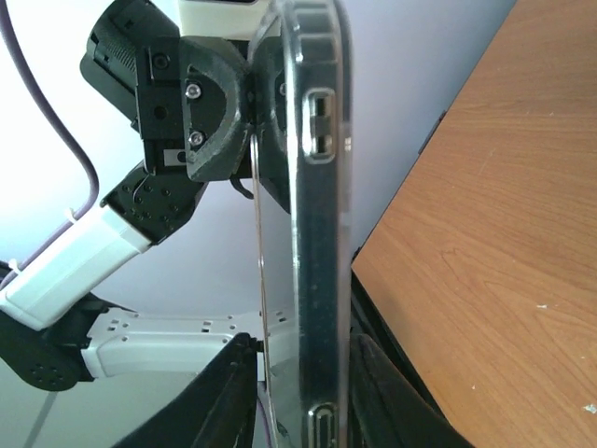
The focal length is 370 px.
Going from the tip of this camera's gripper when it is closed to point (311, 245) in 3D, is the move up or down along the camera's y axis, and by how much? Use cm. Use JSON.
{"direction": "up", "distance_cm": 2.8}

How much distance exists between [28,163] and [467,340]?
2.304 ft

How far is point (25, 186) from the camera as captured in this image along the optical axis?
619mm

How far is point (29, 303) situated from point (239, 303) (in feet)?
1.417

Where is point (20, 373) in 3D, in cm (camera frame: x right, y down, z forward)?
(-29.0, 15.8, 37.7)

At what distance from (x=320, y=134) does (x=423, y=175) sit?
0.545 metres

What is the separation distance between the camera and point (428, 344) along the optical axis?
39.9 cm

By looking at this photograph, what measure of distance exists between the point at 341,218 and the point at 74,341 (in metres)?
0.412

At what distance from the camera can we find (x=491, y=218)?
0.398 m

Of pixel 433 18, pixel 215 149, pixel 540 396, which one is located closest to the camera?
pixel 215 149

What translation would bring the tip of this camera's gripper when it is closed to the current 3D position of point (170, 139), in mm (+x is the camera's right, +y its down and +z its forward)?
(-69, -76, 96)

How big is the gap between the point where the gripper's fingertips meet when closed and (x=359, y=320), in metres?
0.474

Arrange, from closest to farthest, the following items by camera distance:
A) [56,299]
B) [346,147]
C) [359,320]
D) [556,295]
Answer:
[346,147]
[556,295]
[56,299]
[359,320]

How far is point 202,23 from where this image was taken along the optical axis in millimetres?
176

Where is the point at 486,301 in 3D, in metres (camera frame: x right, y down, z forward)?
(0.185, 0.077, 0.356)

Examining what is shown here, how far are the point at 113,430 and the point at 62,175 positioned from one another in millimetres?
660

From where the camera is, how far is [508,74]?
1.593ft

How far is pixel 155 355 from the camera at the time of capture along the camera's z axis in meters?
0.388

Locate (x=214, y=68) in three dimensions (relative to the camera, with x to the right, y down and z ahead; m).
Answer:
(-0.032, -0.058, 0.136)

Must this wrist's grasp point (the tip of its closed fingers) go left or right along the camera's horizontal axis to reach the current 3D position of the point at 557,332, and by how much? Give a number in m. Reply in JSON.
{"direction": "right", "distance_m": 0.200}

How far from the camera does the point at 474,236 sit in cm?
40.9

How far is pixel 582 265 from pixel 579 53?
0.825ft

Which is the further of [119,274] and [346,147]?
[119,274]

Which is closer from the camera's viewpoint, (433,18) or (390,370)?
(390,370)

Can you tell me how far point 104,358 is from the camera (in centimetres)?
38.5

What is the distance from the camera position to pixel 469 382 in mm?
331

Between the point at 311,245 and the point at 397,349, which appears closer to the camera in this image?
the point at 311,245
